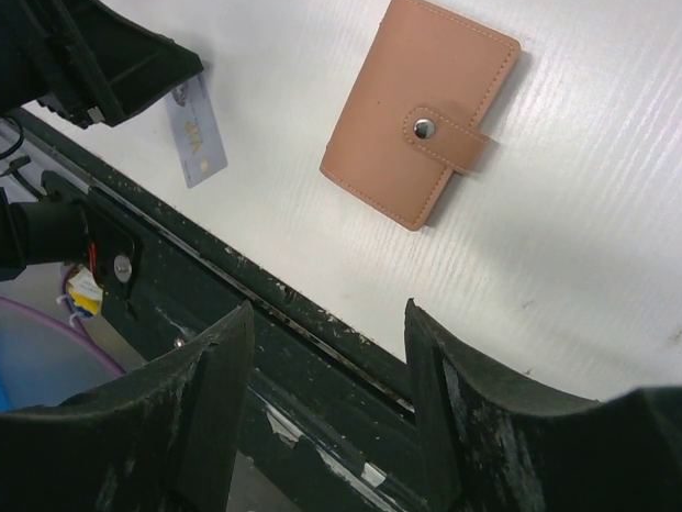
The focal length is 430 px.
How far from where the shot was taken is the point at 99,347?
0.480 meters

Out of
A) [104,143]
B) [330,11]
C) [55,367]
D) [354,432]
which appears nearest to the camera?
[330,11]

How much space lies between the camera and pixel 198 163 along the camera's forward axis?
351 mm

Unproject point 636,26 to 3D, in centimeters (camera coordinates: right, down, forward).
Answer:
(12.6, -9.8, 18.1)

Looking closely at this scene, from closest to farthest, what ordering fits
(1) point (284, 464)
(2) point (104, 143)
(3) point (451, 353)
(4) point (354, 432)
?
(3) point (451, 353) < (4) point (354, 432) < (1) point (284, 464) < (2) point (104, 143)

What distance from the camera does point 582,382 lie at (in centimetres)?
20.8

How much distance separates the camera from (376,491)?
0.942ft

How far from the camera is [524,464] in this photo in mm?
52

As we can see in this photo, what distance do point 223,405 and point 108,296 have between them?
40.3 centimetres

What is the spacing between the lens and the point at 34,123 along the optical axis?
20.37 inches

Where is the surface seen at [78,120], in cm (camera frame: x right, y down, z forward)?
(-16.0, -8.3, 26.2)

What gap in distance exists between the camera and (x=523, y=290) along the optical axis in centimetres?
21.9

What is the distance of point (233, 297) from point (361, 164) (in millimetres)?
167

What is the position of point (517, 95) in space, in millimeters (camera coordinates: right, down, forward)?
(87, -79, 210)

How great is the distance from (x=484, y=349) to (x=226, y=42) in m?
0.278

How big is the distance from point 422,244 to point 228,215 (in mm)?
163

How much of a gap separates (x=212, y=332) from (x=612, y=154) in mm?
185

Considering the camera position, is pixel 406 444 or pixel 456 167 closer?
pixel 456 167

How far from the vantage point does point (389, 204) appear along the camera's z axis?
0.787 feet

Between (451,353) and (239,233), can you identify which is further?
(239,233)

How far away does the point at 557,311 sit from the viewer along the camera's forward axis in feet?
0.692

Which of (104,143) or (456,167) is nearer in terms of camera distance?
(456,167)

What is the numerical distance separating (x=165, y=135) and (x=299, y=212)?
16.2 centimetres
